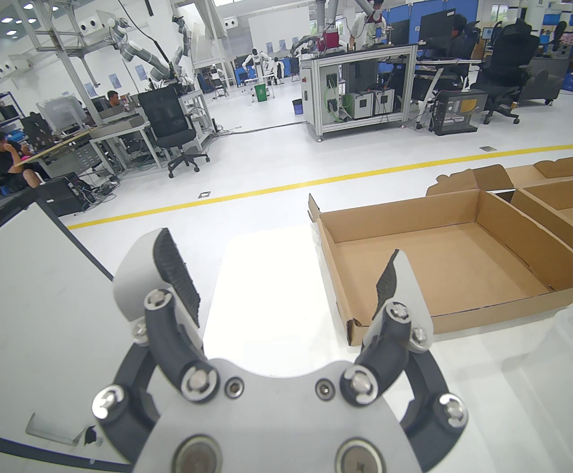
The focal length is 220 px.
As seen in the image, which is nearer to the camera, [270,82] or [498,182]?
[498,182]

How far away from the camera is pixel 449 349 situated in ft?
0.83

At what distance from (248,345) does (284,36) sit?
277.86 inches

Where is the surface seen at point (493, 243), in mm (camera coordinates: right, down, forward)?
(381, 9, 357)

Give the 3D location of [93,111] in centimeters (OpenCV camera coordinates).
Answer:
(-306.2, -209.2, 328.7)

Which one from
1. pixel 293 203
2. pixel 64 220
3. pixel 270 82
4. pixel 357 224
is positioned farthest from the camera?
pixel 270 82

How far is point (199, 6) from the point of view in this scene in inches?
170.43

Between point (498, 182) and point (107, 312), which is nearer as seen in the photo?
point (498, 182)

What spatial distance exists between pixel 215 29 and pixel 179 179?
496.6 cm

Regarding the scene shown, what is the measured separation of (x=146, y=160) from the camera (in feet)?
11.93

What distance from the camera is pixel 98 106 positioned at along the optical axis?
11.372 feet

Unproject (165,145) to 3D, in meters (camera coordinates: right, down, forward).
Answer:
(-1.508, -1.238, 2.782)

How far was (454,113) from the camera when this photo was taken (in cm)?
236.9

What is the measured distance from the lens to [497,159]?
1911 millimetres

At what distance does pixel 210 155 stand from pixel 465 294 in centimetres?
358.5

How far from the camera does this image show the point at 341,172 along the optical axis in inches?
86.80

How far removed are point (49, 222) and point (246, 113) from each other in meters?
5.40

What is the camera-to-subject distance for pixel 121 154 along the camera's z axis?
3.55 m

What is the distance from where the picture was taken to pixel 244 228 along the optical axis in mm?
1748

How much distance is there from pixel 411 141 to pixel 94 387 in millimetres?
3186

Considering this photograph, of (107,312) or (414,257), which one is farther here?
(107,312)

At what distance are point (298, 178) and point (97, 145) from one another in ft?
10.73

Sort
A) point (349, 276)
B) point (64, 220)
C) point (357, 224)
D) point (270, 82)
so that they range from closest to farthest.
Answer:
point (349, 276)
point (357, 224)
point (64, 220)
point (270, 82)
